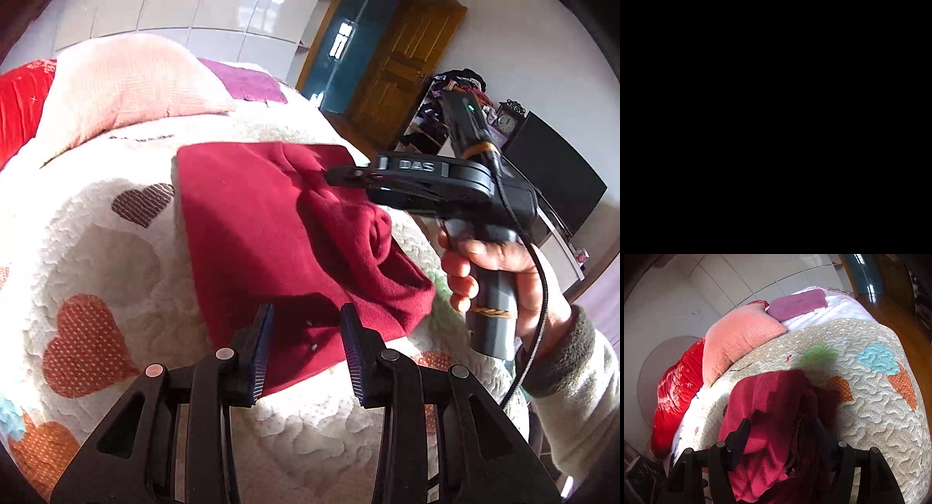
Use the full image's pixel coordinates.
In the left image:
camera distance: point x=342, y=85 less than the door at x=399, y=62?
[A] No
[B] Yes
A
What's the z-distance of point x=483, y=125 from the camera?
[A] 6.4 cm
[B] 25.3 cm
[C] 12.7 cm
C
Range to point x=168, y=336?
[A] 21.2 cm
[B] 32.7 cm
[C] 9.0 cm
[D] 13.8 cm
D
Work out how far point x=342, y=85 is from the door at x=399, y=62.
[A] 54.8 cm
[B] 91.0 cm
B
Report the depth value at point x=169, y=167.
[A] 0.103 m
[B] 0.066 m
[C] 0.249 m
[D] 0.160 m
C
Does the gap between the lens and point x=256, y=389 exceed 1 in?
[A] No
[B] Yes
B
